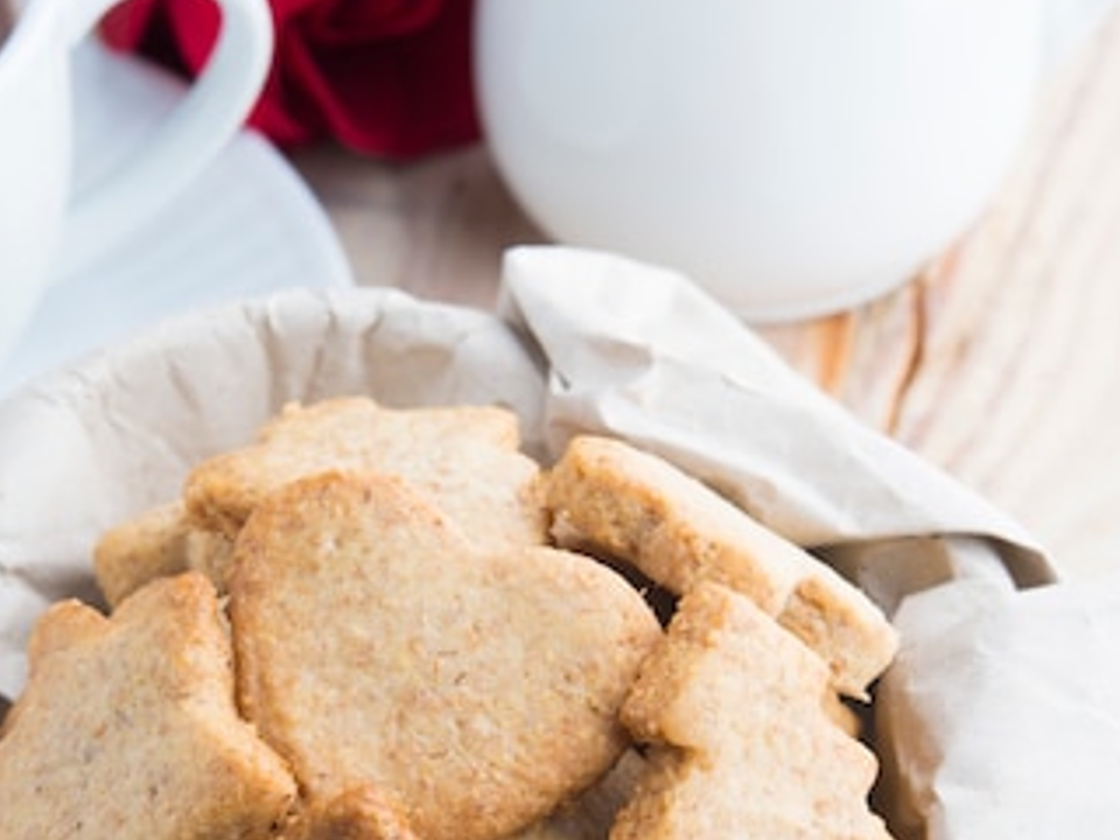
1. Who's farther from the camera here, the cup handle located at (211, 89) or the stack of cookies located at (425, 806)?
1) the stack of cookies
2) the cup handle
2)
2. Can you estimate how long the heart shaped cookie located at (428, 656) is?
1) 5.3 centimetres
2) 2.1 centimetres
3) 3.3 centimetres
1)
